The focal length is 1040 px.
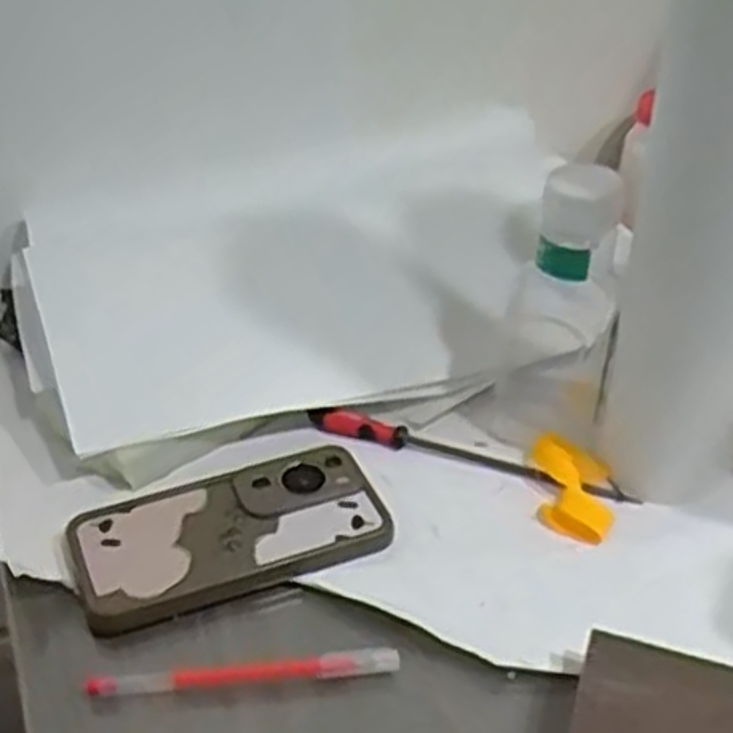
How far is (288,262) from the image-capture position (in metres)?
0.726

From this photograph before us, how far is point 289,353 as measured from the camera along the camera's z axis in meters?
0.775

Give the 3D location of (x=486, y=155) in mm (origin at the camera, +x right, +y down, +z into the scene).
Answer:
(87, -153, 774)

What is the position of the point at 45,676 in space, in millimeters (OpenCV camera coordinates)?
(-153, 147, 480)

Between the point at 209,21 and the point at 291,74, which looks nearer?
the point at 209,21

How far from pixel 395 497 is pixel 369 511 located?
19 millimetres

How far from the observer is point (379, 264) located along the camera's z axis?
751 mm

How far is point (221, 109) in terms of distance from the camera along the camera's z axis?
0.609m

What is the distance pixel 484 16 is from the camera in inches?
28.22

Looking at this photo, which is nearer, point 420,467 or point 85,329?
point 420,467

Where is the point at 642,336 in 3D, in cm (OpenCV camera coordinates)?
(14.3, -1.5, 54.8)

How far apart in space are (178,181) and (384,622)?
11.67 inches

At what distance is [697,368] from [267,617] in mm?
254

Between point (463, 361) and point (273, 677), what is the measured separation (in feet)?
0.780

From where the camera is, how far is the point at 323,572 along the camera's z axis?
1.727ft

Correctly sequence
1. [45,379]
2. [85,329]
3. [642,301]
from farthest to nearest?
[85,329]
[45,379]
[642,301]

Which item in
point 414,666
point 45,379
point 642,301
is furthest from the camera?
point 45,379

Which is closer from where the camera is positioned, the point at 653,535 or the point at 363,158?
the point at 653,535

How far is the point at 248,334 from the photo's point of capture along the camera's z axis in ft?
2.460

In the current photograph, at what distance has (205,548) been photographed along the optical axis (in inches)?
20.91

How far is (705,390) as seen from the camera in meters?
0.545

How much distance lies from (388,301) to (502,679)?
35.5 centimetres

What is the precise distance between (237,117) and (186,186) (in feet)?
0.177
